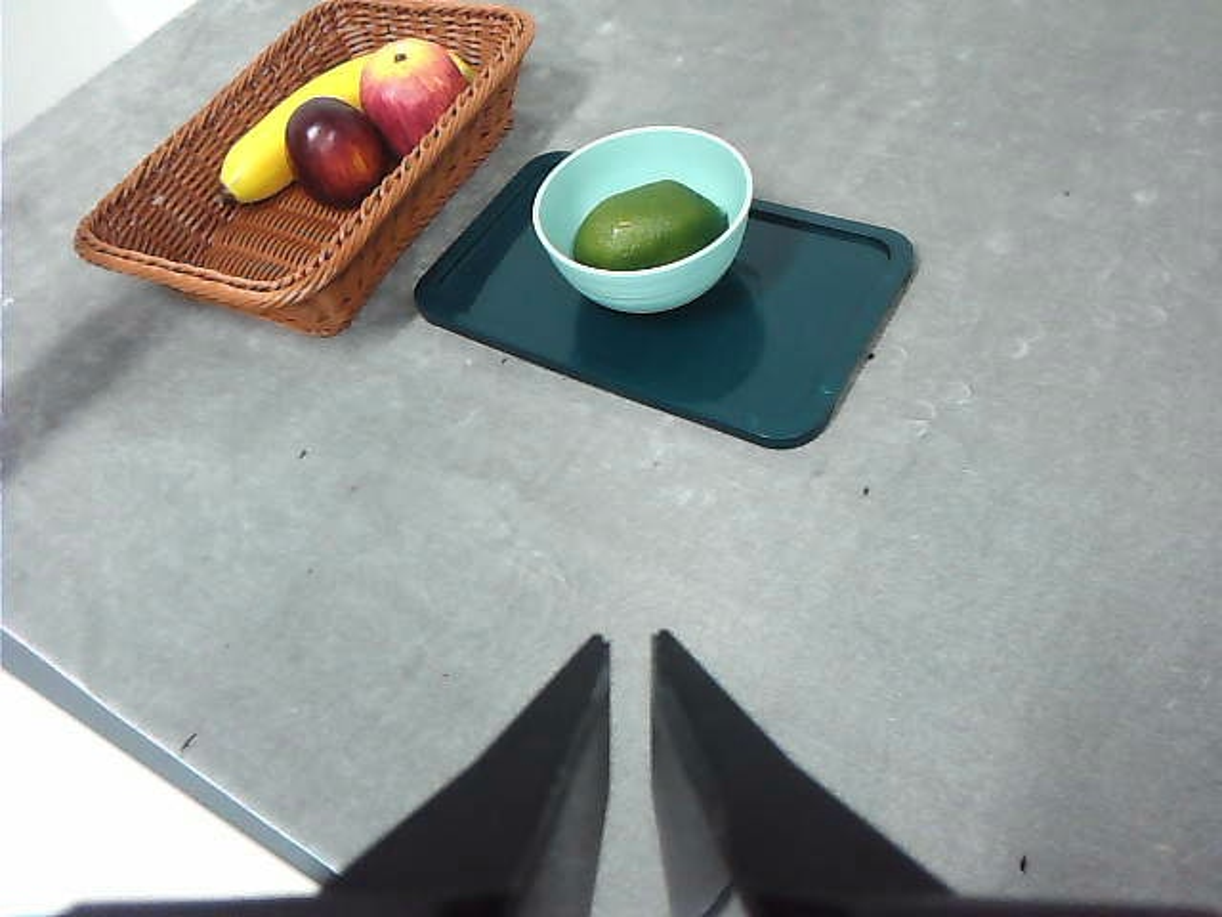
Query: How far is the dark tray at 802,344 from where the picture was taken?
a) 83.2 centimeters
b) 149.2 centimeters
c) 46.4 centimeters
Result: c
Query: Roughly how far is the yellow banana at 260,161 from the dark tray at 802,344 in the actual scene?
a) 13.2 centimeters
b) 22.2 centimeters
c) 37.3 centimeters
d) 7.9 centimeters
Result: c
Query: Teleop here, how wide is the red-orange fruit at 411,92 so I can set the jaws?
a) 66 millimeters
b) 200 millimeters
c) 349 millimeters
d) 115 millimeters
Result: a
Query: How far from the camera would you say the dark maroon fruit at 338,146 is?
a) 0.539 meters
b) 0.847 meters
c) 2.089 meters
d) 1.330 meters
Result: a
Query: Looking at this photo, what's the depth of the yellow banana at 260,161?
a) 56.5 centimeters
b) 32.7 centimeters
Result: a
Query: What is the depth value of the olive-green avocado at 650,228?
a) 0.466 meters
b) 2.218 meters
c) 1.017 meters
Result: a
